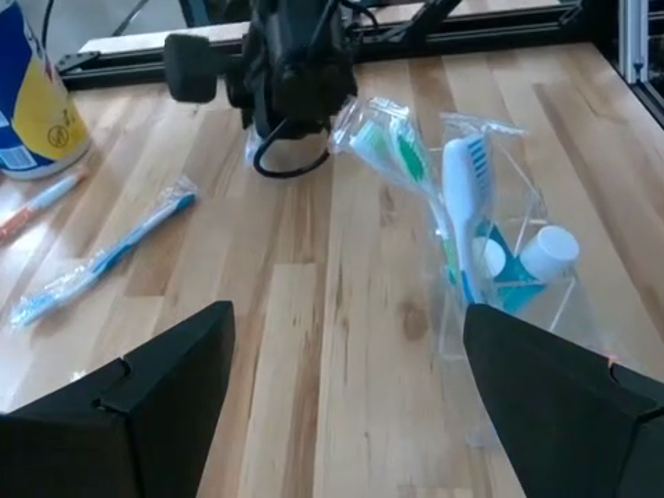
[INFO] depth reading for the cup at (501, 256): 0.242 metres.
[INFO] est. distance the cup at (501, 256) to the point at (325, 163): 0.255 metres.
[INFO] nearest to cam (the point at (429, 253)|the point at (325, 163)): The point at (429, 253).
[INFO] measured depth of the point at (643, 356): 0.289 metres.
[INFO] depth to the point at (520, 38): 0.575 metres.
